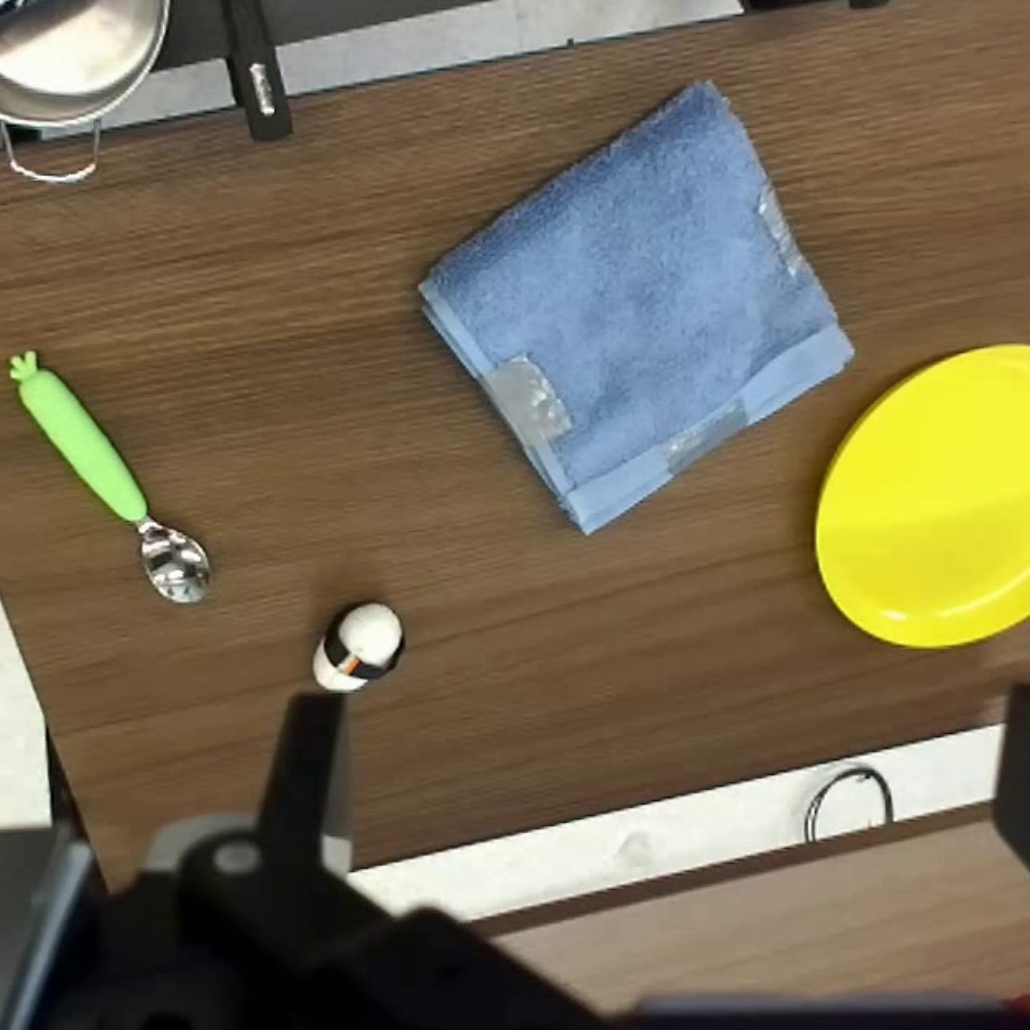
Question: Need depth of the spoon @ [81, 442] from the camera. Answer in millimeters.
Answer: approximately 567 millimeters

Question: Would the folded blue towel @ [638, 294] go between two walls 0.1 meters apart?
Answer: no

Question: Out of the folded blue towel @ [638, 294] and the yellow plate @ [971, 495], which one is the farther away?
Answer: the yellow plate

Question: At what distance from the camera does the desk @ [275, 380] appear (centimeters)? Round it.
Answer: approximately 60 centimeters

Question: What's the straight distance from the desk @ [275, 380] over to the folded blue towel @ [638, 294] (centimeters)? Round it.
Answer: approximately 18 centimeters

